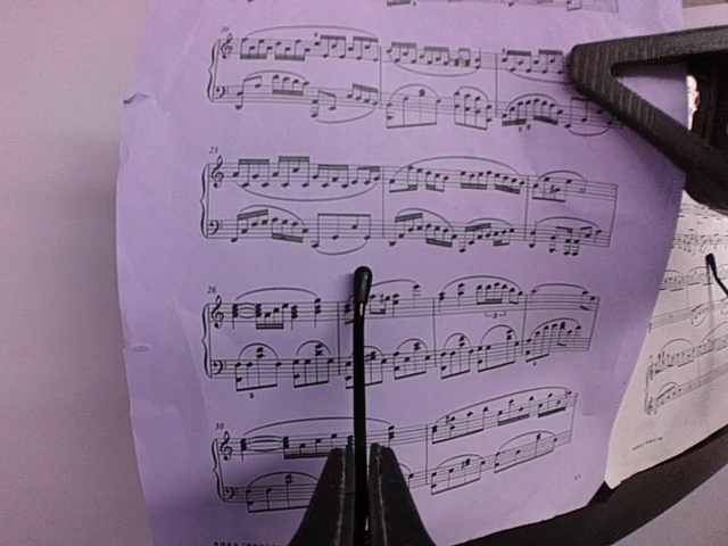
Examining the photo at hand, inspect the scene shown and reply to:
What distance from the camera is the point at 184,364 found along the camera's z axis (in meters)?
0.114

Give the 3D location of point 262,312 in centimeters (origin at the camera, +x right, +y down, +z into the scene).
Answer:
(-3.1, 1.4, 11.8)

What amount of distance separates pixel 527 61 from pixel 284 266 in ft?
0.363

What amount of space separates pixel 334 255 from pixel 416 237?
28mm

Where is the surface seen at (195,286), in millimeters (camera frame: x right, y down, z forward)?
(-52, 6, 114)

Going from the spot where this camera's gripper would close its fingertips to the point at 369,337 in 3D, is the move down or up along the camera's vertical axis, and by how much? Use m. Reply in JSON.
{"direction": "up", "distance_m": 0.029}

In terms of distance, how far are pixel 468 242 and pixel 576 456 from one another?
0.110 meters

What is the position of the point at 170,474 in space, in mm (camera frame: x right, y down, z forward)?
(-66, 71, 109)

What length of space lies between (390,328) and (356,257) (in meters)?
0.026

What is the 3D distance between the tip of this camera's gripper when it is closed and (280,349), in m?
0.045

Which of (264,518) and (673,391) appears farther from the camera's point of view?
(673,391)

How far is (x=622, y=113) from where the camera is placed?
0.344 ft

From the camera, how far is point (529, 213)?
0.130 metres

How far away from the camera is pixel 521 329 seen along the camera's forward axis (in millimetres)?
136

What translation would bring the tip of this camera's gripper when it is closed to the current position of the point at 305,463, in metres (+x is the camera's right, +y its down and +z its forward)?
(-0.019, 0.014, 0.025)

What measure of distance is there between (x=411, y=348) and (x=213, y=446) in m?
0.075

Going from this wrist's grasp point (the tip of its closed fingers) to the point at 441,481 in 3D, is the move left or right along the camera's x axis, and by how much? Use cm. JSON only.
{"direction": "right", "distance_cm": 2.9}

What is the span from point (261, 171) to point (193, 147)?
0.078 ft

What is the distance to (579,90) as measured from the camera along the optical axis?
11.2 cm

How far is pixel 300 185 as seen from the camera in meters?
0.121

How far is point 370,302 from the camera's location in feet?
0.417

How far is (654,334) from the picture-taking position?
0.170m

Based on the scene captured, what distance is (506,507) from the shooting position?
0.130 metres

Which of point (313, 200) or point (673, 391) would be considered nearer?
point (313, 200)
